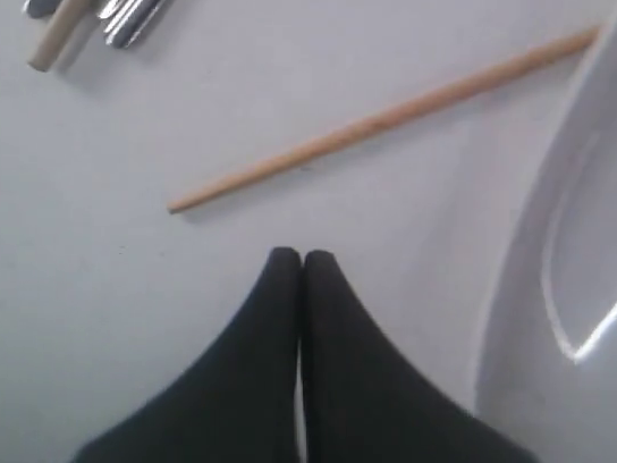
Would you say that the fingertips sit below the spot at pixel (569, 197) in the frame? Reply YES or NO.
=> YES
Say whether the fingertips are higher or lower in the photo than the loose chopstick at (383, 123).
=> lower
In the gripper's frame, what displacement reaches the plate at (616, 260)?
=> right: 13.6cm, then down: 5.2cm, then forward: 11.3cm
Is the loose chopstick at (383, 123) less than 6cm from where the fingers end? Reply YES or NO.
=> NO
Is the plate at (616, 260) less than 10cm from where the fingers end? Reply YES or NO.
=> NO
